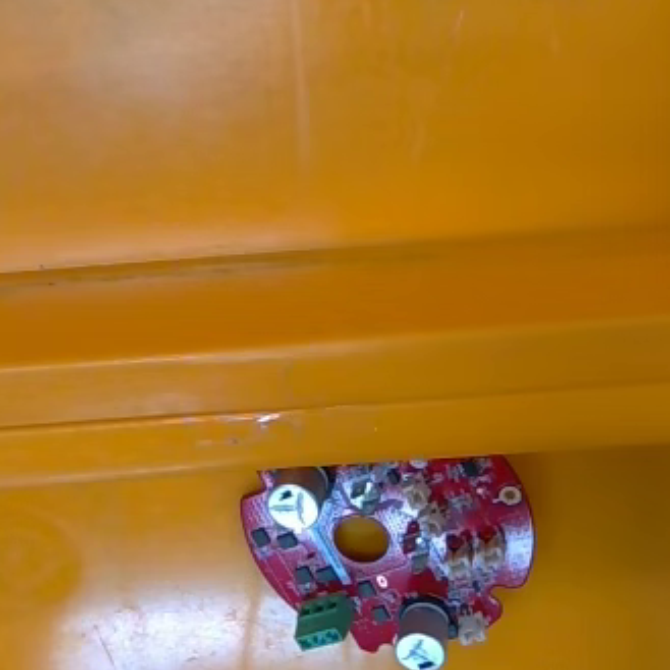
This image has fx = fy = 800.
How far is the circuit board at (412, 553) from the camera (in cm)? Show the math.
Real span ≈ 8.9 cm
Edge pixels: (260, 567), (534, 543)
Span in pixels = √((534 - 260)² + (567 - 543)²) = 275 px
Distance from the camera = focal length × real span / span in pixels = 800 × 8.9 / 275 = 25.9 cm
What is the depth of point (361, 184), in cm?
22.4
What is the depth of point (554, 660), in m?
0.28
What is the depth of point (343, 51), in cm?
21.2
